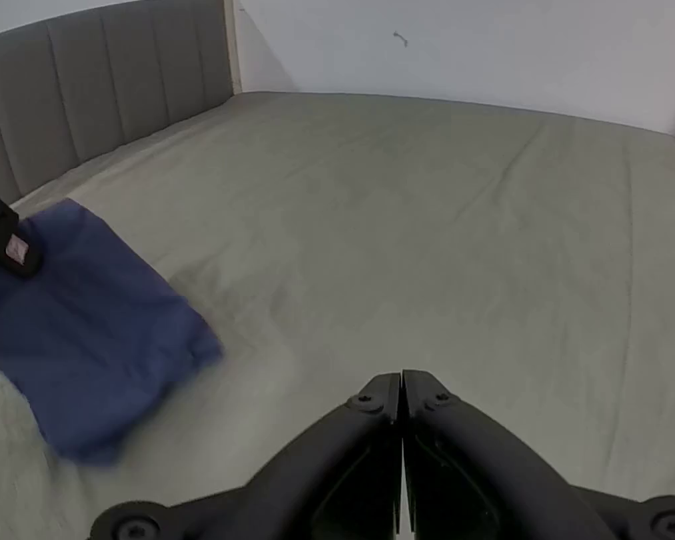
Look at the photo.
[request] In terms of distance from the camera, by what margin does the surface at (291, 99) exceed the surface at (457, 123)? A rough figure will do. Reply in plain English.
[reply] With the surface at (457, 123) set to zero depth, the surface at (291, 99) sits at 0.28m.
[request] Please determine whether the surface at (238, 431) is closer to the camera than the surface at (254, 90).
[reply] Yes.
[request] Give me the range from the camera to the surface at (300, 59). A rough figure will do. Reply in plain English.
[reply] The z-distance from the camera to the surface at (300, 59) is 1.08m.
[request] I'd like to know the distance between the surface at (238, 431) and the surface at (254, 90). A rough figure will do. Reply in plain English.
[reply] The distance of the surface at (238, 431) from the surface at (254, 90) is about 1.22m.
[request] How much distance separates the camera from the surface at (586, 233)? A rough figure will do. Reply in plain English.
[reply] In camera coordinates, the surface at (586, 233) has a depth of 0.40m.
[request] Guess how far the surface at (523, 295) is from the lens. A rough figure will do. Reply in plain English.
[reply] The z-distance from the camera to the surface at (523, 295) is 0.34m.
